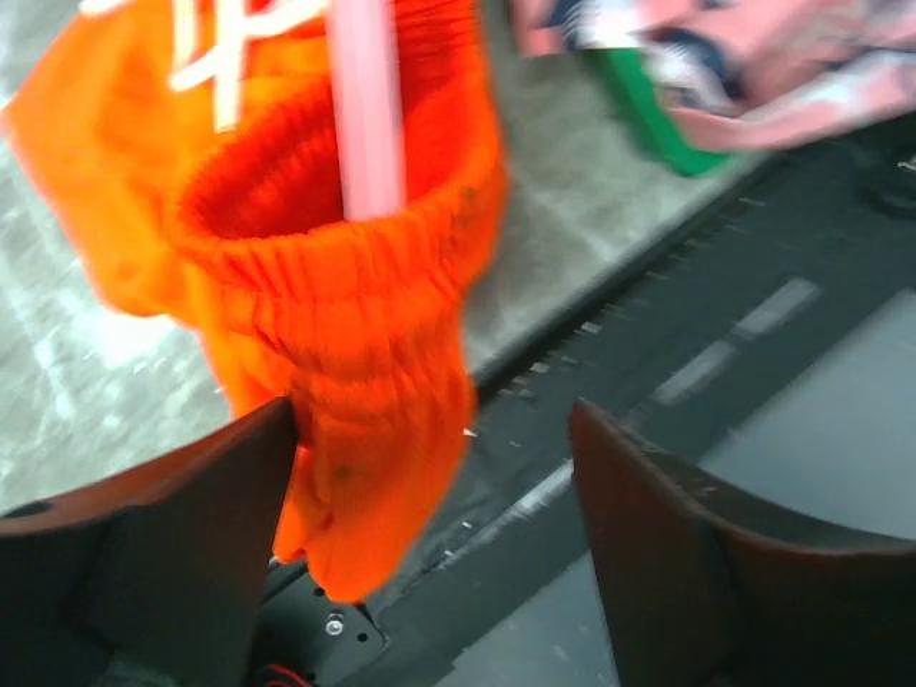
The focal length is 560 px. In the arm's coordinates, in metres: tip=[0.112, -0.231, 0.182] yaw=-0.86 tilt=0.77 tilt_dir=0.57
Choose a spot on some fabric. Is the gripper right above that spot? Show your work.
Fabric: at (752, 75)
Going straight down, the gripper lands at: (433, 413)
Offset right in the picture ≈ 0.160 m
Offset up in the picture ≈ 0.134 m
Picture right, in the arm's axes = (cos(yaw), sin(yaw)) = (cos(-0.86), sin(-0.86)) = (0.652, -0.758)
Picture up, in the arm's axes = (-sin(yaw), cos(yaw)) = (0.758, 0.652)
Move = offset right · picture right + offset up · picture up = 0.160 · (0.652, -0.758) + 0.134 · (0.758, 0.652) = (0.206, -0.034) m
New position = tip + move = (0.112, -0.231) + (0.206, -0.034) = (0.318, -0.265) m
Distance to move = √(0.206² + (-0.034)²) = 0.209 m
Lined up (within 0.02 m)? 0.209 ≥ 0.02, so no
